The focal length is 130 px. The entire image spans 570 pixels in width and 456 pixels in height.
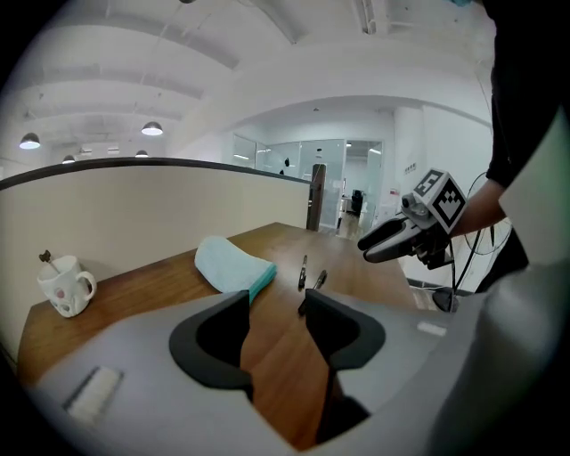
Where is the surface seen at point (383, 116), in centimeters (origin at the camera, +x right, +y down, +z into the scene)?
(234.9, -252.3, 213.4)

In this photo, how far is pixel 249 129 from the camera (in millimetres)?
3339

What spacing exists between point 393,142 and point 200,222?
378.8 centimetres

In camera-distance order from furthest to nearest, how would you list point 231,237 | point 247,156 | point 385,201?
point 247,156 → point 385,201 → point 231,237

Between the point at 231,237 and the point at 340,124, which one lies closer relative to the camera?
the point at 231,237

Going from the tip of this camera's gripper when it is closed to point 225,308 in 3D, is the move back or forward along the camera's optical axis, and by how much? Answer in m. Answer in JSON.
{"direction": "back", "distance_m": 0.040}

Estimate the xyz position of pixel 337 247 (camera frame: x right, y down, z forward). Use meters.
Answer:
(0.212, 0.084, 0.481)

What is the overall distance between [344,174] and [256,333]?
368.4 cm

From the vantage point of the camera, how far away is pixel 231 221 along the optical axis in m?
0.500

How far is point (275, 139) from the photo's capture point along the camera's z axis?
146.23 inches

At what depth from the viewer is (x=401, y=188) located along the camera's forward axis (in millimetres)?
1818

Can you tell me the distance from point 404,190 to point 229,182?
2483 mm

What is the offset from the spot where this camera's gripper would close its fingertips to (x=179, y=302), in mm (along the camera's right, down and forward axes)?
(-195, 89, 80)

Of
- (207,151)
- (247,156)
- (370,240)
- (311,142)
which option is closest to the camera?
(370,240)

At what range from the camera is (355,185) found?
3.562 meters

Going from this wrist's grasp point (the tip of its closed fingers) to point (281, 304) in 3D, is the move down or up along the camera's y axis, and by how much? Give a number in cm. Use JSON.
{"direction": "down", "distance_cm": 9.1}

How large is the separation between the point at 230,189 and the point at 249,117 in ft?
7.709

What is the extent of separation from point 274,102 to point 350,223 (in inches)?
140.87

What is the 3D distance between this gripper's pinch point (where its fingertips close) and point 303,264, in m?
0.254

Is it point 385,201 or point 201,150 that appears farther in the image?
point 201,150

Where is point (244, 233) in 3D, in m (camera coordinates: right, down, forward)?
(-0.157, 0.037, 0.553)

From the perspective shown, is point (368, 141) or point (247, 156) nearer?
point (368, 141)

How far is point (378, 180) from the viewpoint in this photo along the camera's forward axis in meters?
2.863

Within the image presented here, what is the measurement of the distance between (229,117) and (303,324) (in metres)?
3.281

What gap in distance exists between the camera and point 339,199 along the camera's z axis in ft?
10.800

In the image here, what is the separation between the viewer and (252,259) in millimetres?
310

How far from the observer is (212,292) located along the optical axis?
231 mm
